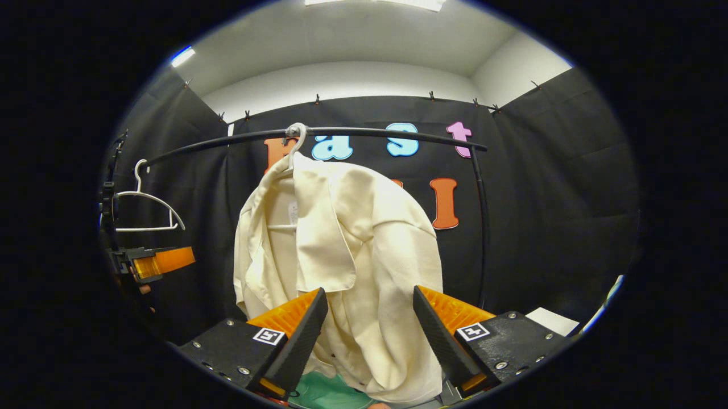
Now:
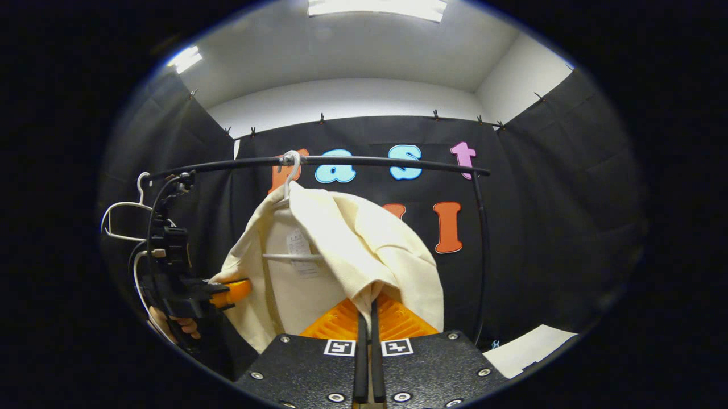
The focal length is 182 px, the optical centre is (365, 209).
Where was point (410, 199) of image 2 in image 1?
[407, 175]
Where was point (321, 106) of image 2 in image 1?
[316, 88]
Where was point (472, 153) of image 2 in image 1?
[467, 133]
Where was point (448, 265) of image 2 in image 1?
[445, 241]
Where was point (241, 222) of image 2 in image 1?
[237, 205]
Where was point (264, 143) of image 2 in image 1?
[258, 126]
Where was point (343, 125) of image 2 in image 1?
[339, 105]
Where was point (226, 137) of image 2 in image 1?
[220, 122]
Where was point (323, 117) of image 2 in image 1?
[318, 97]
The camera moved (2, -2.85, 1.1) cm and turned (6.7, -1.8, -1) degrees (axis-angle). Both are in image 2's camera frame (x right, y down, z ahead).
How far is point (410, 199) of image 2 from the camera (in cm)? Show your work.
Same point in image 1: (407, 175)
Lens distortion: small
Corrected for the turn = (407, 175) rotated by (-6.7, 1.8, 1) degrees = (413, 197)
Shift in x = 413 - 410 = 3 px, too small to triangulate
Depth by eye: about 96.8 cm
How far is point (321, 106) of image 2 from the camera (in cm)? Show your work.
Same point in image 1: (316, 88)
Lens distortion: too large to triangulate
Depth by eye: about 169.4 cm
